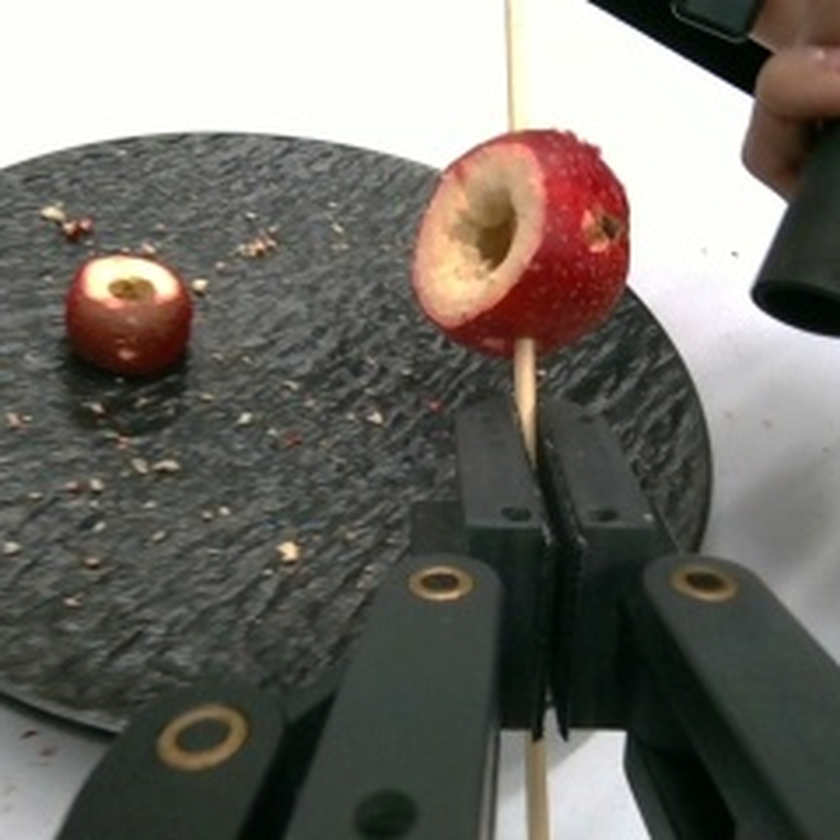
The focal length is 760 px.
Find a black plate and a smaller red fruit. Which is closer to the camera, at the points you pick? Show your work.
Black plate: pixel (85, 589), depth ≈ 13.7 cm
Smaller red fruit: pixel (127, 306), depth ≈ 17.6 cm
Compare the depths: 13.7 < 17.6
Closer: black plate
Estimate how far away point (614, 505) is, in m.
0.080
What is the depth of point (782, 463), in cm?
23.1
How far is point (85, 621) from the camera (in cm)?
13.1
